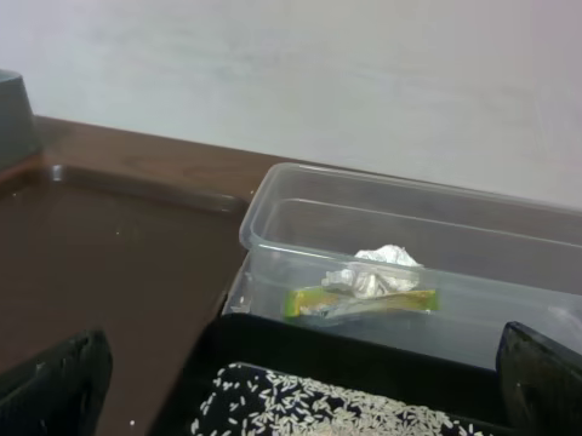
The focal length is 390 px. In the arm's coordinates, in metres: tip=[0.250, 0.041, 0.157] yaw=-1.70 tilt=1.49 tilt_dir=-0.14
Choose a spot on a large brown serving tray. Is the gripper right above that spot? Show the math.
Large brown serving tray: at (57, 267)
Going straight down, the gripper lands: below the picture
Error right in the picture ~ -0.201 m
Error up in the picture ~ 0.215 m
Picture right, in the arm's axes = (cos(yaw), sin(yaw)) = (cos(-1.70), sin(-1.70)) = (-0.129, -0.992)
Picture up, in the arm's axes = (-sin(yaw), cos(yaw)) = (0.992, -0.129)
Move = error right * picture right + error up * picture up = -0.201 * (-0.129, -0.992) + 0.215 * (0.992, -0.129) = (0.239, 0.172) m
Target = tip + move = (0.250, 0.041) + (0.239, 0.172) = (0.489, 0.213) m
Length of the move = sqrt(0.239**2 + 0.172**2) = 0.294 m
Lined up (within 0.02 m)? 0.294 >= 0.02, so no
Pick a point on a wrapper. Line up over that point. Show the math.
Wrapper: at (359, 304)
Going straight down, the gripper lands: below the picture
Error right in the picture ~ 0.058 m
Error up in the picture ~ 0.161 m
Picture right, in the arm's axes = (cos(yaw), sin(yaw)) = (cos(-1.70), sin(-1.70)) = (-0.129, -0.992)
Picture up, in the arm's axes = (-sin(yaw), cos(yaw)) = (0.992, -0.129)
Move = error right * picture right + error up * picture up = 0.058 * (-0.129, -0.992) + 0.161 * (0.992, -0.129) = (0.152, -0.078) m
Target = tip + move = (0.250, 0.041) + (0.152, -0.078) = (0.402, -0.037) m
Length of the move = sqrt(0.152**2 + (-0.078)**2) = 0.171 m
Lined up to begin with (within 0.02 m)? 0.171 >= 0.02, so no
